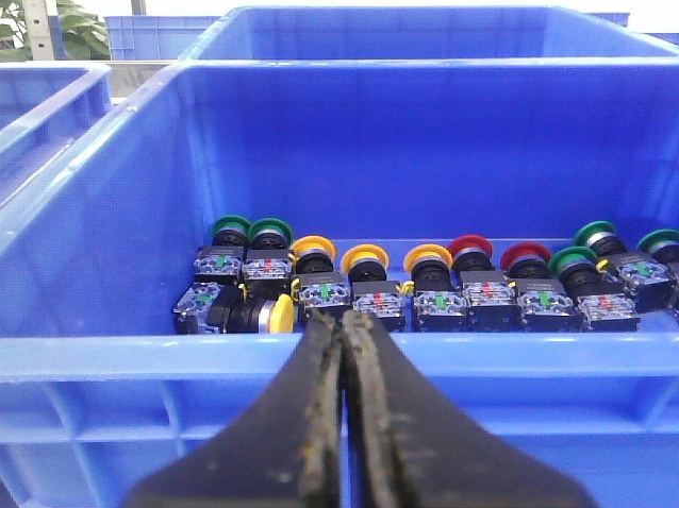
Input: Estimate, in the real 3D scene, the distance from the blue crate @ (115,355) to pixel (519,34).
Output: About 70.4 centimeters.
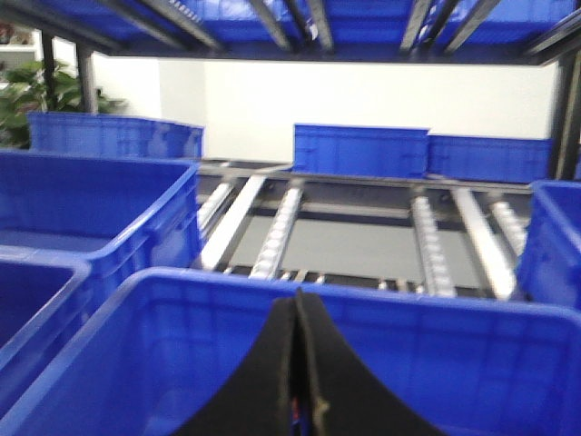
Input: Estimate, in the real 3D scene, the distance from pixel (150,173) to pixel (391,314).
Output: About 51.5 centimeters.
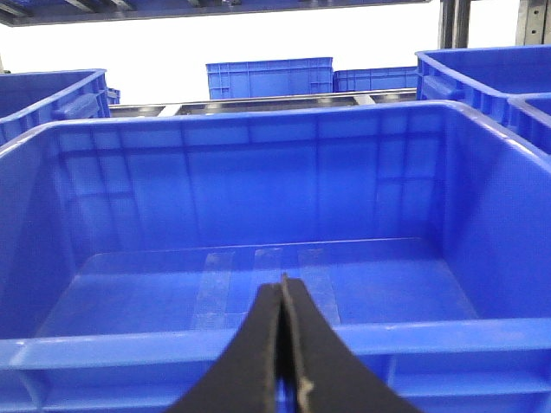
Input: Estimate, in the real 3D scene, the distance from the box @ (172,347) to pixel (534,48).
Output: About 82.5 centimeters.
